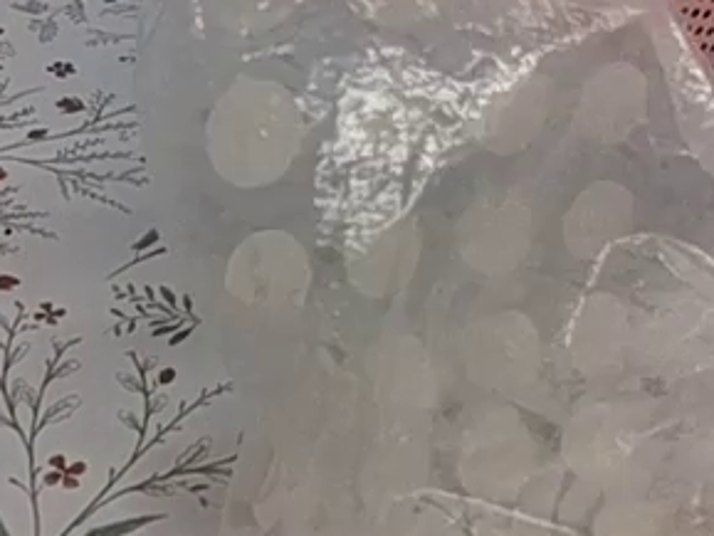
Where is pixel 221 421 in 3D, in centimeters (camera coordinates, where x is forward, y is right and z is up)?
(30.1, -4.9, -5.6)

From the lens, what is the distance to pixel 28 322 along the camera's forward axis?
31.4 centimetres

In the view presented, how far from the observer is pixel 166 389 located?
1.008ft

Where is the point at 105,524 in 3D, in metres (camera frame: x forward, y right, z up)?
(0.259, -0.081, -0.085)

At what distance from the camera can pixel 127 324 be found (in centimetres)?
32.5

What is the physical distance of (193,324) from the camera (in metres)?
0.334

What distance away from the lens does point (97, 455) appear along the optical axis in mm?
277

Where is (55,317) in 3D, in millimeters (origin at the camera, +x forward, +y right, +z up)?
(320, -119, -21)

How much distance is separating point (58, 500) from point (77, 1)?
0.375m

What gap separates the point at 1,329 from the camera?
1.013ft

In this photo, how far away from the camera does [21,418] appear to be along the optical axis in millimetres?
281

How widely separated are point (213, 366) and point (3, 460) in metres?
0.089

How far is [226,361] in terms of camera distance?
0.323 m

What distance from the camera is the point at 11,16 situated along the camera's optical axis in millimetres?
492
